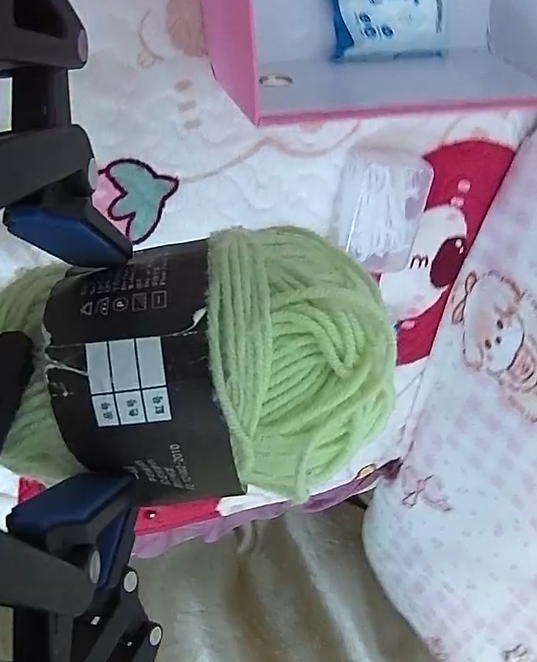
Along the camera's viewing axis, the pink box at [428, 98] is 28 cm out.
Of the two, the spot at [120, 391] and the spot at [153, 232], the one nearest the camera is the spot at [120, 391].
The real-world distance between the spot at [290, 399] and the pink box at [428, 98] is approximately 22 cm.
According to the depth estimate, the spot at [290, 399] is 14 cm from the camera.
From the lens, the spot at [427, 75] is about 32 cm away.
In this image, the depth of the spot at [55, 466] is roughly 14 cm.
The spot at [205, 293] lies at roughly 13 cm from the camera.
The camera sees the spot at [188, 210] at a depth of 39 cm.
